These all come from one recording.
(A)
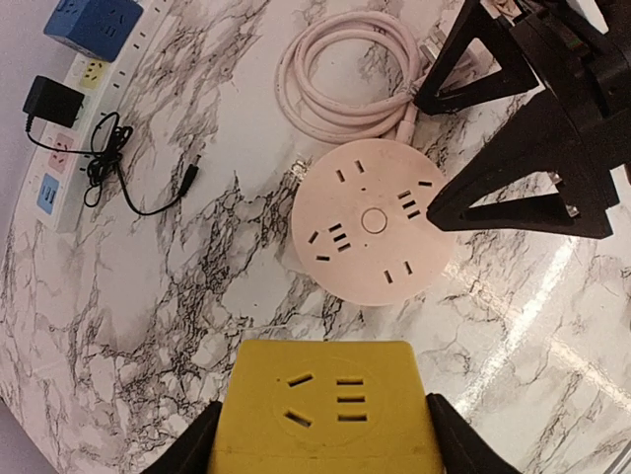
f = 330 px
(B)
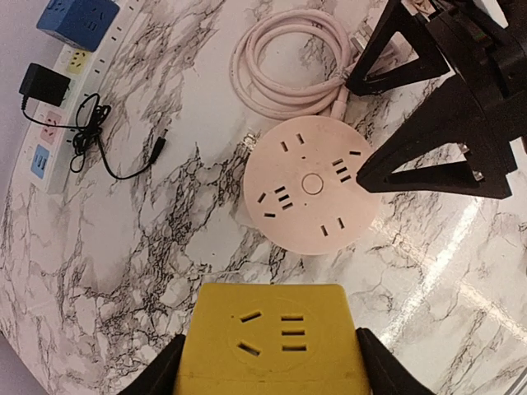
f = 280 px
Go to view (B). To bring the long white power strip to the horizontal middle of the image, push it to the right.
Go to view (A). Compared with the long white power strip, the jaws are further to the right in the image.
